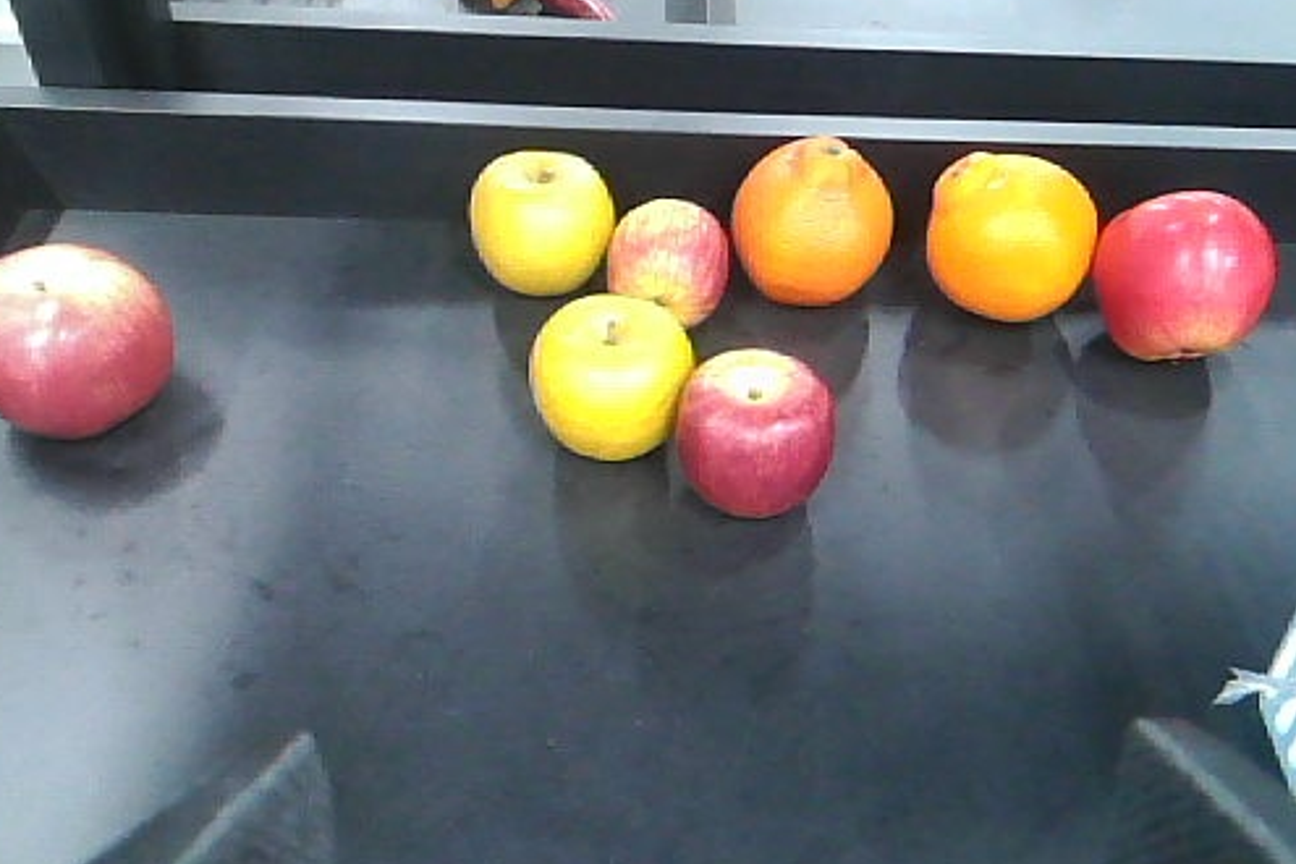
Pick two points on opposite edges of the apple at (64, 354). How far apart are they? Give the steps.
Real size ≈ 9.1 cm
Opposite edges: (64, 244), (64, 438)
Size in the image = 438 - 244 = 194 px
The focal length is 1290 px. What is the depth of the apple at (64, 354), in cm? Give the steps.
Distance from the camera = focal length · real size / size in the image = 1290 · 9.1 / 194 = 60.5 cm
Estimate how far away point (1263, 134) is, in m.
0.78
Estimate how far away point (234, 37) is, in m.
0.81
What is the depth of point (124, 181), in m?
0.76
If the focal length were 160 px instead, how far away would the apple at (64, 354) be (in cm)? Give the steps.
Distance from the camera = focal length · real size / size in the image = 160 · 9.1 / 194 = 7.5 cm
